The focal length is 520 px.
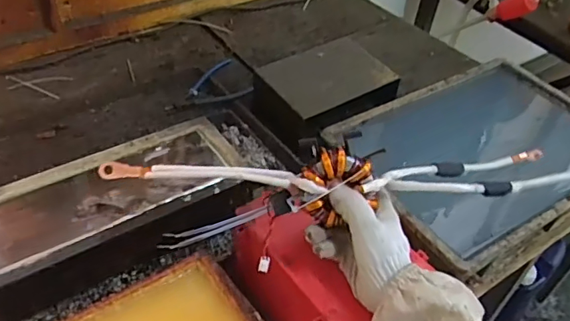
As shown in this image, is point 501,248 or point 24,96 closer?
point 501,248

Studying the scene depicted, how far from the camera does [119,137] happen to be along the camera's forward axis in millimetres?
813

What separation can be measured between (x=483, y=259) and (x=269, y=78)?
0.456 metres

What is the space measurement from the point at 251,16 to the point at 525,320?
117.6 cm

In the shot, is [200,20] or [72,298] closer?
[72,298]

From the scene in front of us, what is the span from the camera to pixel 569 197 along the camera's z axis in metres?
0.722

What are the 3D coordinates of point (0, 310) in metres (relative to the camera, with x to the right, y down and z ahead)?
(-0.319, 0.168, 0.574)

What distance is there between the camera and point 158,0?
3.569 ft

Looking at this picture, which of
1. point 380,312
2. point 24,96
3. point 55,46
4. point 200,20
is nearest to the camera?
point 380,312

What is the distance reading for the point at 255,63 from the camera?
1041 mm

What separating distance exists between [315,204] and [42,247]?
12.02 inches

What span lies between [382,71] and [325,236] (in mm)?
459

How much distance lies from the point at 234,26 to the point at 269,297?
0.711 meters

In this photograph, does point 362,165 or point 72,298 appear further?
point 72,298

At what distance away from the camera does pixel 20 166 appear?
749mm

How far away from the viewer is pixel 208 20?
1.123m

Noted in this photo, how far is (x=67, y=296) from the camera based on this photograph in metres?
0.608

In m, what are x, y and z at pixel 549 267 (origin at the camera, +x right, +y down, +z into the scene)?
(0.642, 0.260, 1.269)

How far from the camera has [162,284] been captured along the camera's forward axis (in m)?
0.559

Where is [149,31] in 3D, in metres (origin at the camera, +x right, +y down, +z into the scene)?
(-0.281, -0.268, 1.077)

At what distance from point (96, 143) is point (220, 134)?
0.221 m

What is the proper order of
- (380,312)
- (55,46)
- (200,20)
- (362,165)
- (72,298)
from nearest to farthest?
(380,312)
(362,165)
(72,298)
(55,46)
(200,20)

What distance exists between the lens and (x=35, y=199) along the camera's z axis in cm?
60.7
